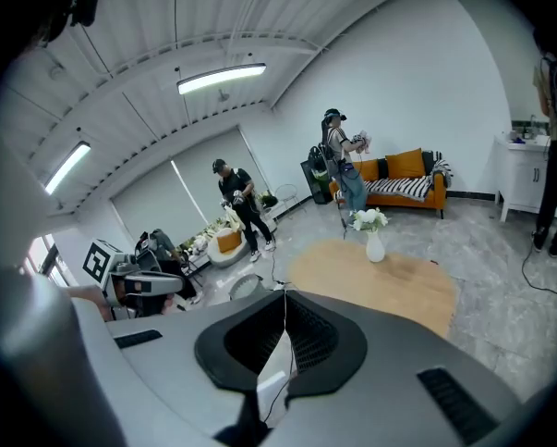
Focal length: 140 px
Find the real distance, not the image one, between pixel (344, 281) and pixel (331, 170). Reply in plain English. Just about 125 centimeters.
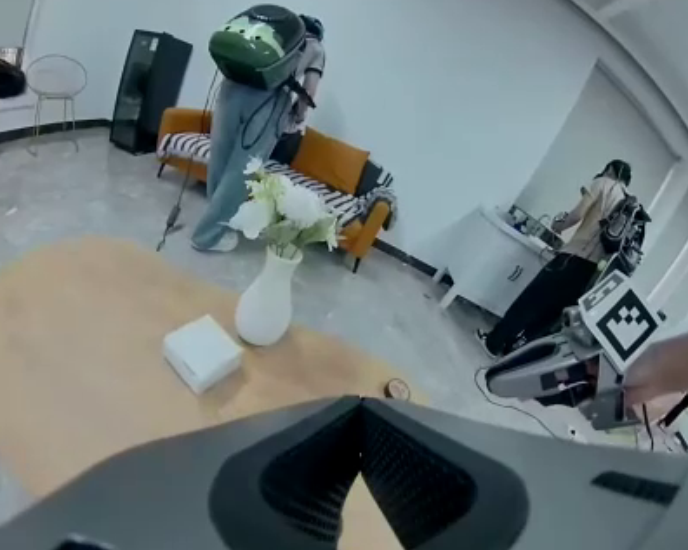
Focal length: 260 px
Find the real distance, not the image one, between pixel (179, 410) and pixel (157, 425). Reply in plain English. Just about 4 centimeters.
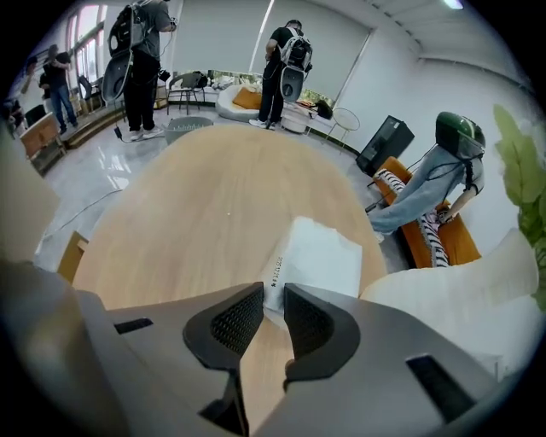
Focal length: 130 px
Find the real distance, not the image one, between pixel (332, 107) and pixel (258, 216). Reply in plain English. Just about 299 centimeters.
